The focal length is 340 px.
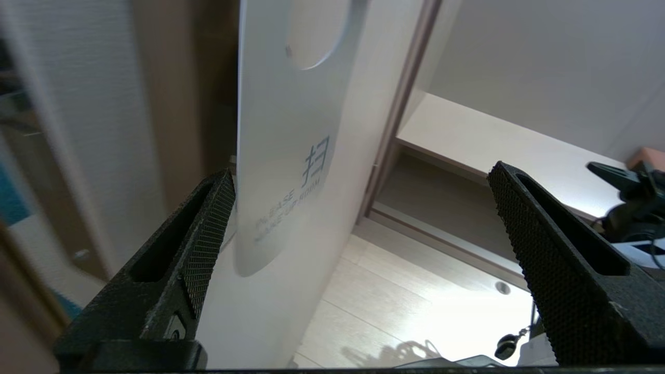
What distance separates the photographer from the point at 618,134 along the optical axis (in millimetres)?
1239

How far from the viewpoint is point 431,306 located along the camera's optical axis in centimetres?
116.3

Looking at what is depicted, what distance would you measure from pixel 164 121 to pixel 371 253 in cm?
120.6

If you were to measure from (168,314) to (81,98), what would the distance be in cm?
7.8

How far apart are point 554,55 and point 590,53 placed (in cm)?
10.7

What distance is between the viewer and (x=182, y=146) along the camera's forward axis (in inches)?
5.35

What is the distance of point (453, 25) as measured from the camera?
4.249 ft

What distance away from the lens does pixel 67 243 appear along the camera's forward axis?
147 mm

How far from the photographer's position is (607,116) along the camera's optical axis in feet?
4.019

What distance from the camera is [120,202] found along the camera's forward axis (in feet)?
0.442

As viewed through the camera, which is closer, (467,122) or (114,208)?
(114,208)

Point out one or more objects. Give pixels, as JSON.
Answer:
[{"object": "sign", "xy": [280, 155]}]

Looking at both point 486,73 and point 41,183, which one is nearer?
point 41,183

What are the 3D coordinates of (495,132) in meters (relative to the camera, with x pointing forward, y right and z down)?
(1.322, 0.650, -0.248)

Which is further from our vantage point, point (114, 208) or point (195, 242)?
point (114, 208)

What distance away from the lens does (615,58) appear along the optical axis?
3.672 ft

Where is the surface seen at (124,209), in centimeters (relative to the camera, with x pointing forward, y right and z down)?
(13.8, -8.6, 0.6)

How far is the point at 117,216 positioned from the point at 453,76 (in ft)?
4.911
